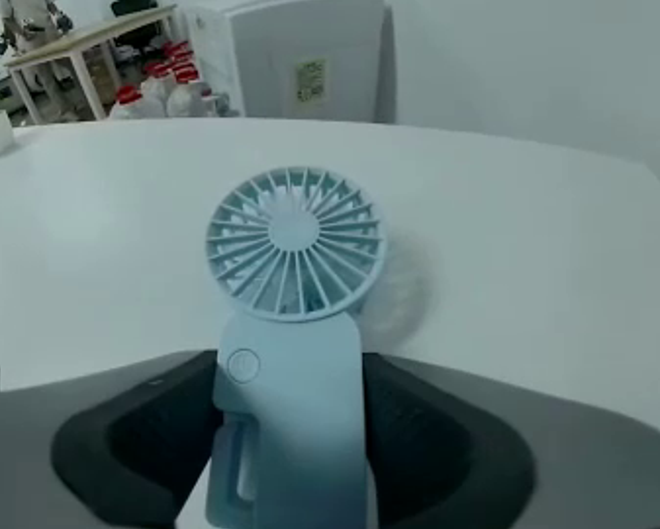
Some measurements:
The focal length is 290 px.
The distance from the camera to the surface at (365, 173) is 256 millimeters.
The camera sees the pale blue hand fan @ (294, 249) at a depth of 111 millimeters.
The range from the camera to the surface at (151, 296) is 178 millimeters.
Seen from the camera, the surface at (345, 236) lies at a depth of 114 millimeters.
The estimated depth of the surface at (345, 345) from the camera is 105 millimeters.
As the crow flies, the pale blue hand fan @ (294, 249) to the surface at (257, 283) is 19 millimeters.
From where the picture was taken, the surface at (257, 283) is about 107 millimeters away.
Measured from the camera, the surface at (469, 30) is 335 millimeters away.
